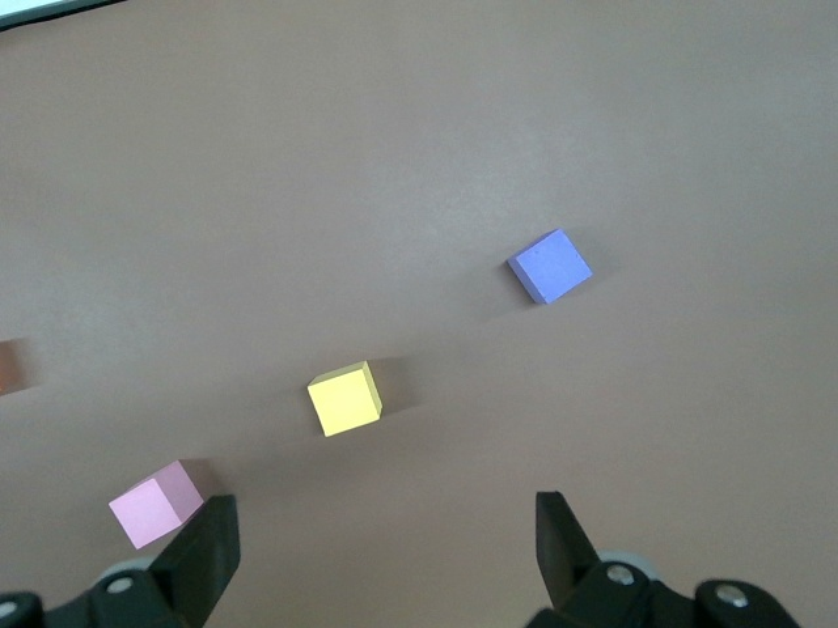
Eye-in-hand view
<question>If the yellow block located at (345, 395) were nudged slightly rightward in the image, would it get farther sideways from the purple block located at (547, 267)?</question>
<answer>No.</answer>
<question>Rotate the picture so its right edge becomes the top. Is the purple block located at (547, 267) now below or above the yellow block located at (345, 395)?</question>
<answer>Above.</answer>
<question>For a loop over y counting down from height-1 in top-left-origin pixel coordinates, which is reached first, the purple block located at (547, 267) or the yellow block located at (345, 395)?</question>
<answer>The yellow block.</answer>
